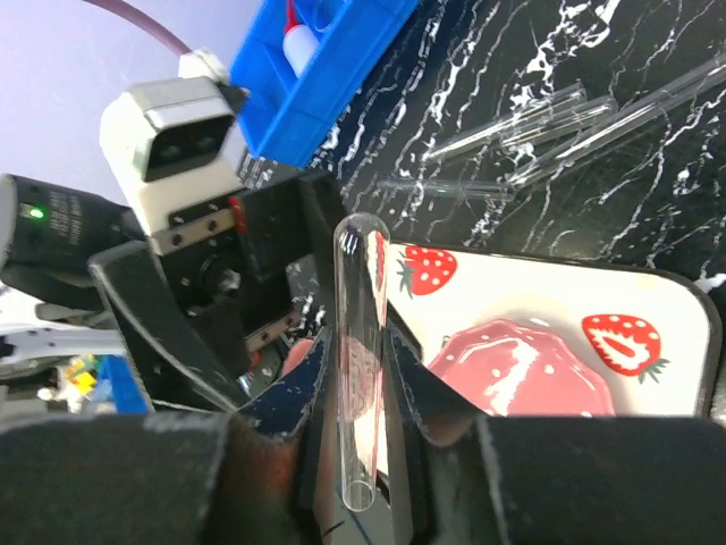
The distance from the camera to the surface at (651, 217) is 0.34 m.
The depth of the surface at (469, 346) is 0.43 m.
The straight-line distance between the surface at (289, 298) and the surface at (598, 234) is 0.26 m.
Relative to the camera, the surface at (598, 234) sits at a depth of 0.37 m.
The front-to-back separation from the surface at (658, 265) back to the surface at (259, 139) is 0.31 m.
When the surface at (289, 298) and the surface at (371, 362) are compared by camera distance, the farther is the surface at (289, 298).
